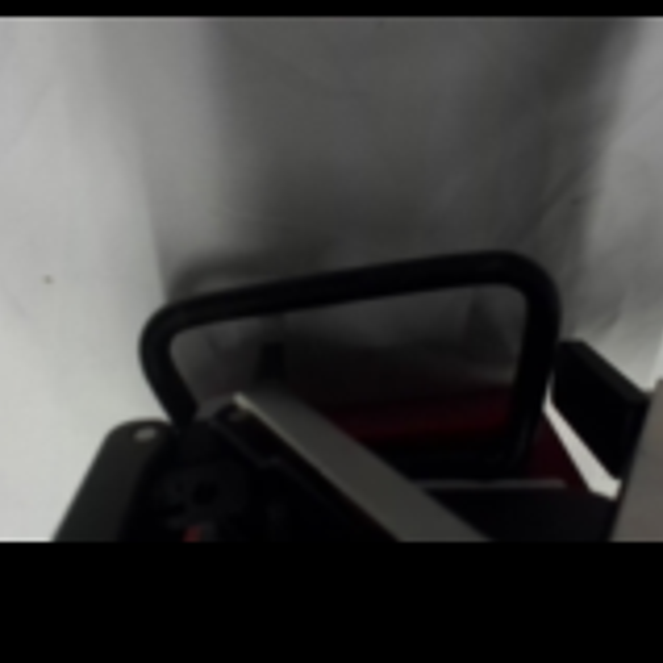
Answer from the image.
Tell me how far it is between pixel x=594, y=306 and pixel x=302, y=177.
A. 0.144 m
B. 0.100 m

B.

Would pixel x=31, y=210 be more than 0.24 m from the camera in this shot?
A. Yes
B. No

B.

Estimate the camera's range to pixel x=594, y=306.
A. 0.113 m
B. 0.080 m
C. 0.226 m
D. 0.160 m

D.

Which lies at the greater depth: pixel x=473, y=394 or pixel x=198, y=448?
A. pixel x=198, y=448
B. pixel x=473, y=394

B.

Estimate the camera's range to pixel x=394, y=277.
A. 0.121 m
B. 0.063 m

A.

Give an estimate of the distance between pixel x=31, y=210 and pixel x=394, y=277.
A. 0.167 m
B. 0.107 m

B.

